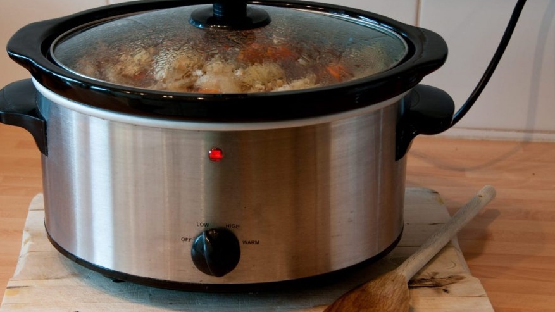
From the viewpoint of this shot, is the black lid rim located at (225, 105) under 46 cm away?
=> No.
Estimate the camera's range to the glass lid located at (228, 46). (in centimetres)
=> 98.5 cm.
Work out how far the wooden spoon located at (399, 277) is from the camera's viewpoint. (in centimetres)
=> 100.9 cm.
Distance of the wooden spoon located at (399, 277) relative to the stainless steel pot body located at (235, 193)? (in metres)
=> 0.185 m.
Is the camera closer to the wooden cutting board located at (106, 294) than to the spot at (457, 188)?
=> Yes.
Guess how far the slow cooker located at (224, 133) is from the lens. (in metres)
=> 0.902 m.
